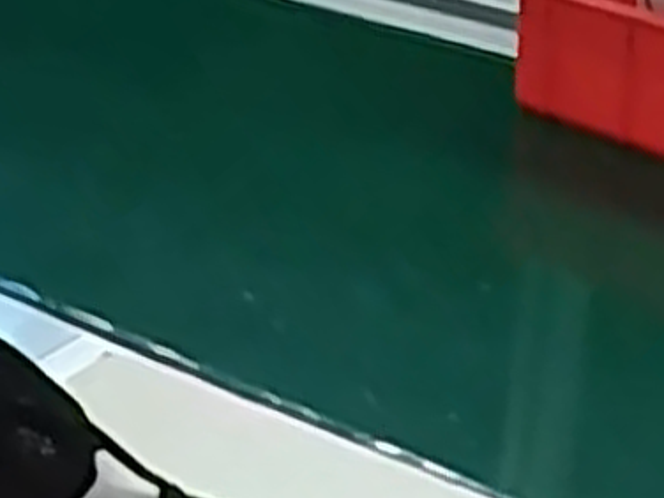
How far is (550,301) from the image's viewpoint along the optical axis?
0.958 metres

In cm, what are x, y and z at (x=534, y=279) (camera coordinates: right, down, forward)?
(14.3, 2.2, 95.5)

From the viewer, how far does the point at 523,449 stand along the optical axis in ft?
3.356

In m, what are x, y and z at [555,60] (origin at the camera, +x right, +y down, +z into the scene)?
(0.125, -0.105, 0.748)

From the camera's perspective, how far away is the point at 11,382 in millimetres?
470

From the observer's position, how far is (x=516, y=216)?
3.126ft

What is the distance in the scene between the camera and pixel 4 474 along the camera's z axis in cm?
47.1

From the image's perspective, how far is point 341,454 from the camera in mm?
501

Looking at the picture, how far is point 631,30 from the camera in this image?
689 mm

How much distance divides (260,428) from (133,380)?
6.2cm

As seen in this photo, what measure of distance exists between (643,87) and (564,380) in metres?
0.338

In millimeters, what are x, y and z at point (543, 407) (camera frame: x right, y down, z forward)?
(157, 117, 1005)

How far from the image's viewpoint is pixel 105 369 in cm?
55.8

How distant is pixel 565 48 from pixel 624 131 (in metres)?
0.056

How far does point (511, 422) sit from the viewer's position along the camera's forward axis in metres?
1.019
